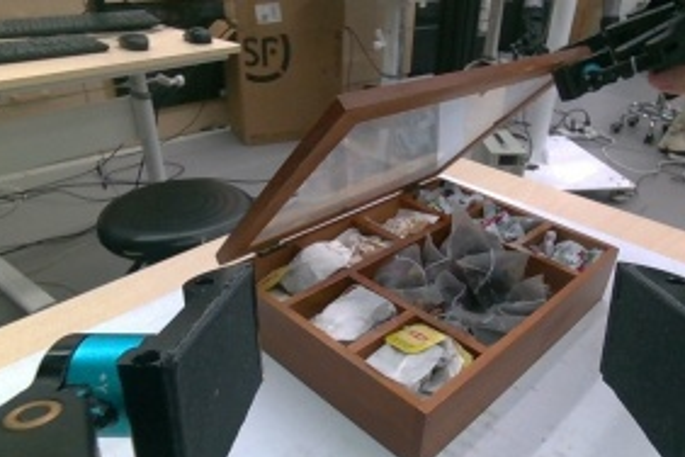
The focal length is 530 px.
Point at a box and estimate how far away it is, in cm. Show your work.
Pixel: (285, 71)
Opposite edges: (227, 71), (341, 71)
Apparent span = 341 − 227 = 114 px
True span ≈ 55.6 cm
Distance from the camera = focal length × true span / apparent span = 530 × 55.6 / 114 = 258.5 cm
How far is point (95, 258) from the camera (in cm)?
168.4
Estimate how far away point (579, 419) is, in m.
0.349
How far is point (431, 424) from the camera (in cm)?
28.9
